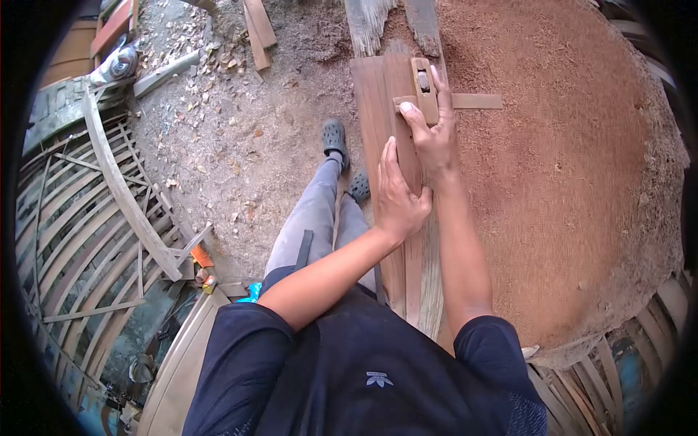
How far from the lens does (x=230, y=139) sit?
116.7cm

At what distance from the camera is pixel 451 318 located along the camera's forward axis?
351 millimetres

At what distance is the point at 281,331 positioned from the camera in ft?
0.806

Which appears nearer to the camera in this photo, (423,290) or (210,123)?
(423,290)

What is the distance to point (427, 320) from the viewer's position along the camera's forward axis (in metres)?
0.694

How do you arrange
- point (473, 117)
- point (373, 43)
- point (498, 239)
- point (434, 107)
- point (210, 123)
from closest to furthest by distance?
1. point (434, 107)
2. point (373, 43)
3. point (473, 117)
4. point (498, 239)
5. point (210, 123)

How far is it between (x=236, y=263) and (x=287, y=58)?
5.223ft

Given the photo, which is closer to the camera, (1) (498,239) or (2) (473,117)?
(2) (473,117)

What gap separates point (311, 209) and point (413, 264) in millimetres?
382

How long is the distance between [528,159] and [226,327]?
68.6 cm

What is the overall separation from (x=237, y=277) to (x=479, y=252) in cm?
198.2

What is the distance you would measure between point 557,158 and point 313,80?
1.064 meters

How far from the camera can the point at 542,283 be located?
54.1 centimetres

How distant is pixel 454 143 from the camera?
28.0 cm

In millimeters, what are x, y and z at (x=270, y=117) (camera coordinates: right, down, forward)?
(-484, -564, 1101)

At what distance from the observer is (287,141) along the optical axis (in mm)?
1175

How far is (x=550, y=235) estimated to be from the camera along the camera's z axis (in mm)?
480

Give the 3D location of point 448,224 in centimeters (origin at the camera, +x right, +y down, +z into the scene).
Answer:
(13.7, 0.9, 31.8)

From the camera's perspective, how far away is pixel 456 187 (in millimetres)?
296

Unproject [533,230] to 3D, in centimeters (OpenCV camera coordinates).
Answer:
(51.4, 3.6, 50.2)

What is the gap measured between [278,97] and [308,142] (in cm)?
31.3

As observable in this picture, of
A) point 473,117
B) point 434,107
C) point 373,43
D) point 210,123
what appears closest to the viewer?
point 434,107

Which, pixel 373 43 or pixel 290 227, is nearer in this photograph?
pixel 373 43
